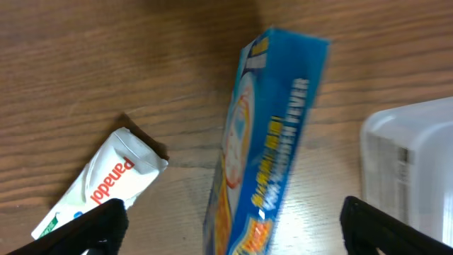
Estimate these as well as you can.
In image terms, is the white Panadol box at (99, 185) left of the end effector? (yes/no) yes
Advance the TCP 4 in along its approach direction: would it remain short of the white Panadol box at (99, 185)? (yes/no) no
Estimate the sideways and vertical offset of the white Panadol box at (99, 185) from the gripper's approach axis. 4.0 in to the left / 1.9 in down
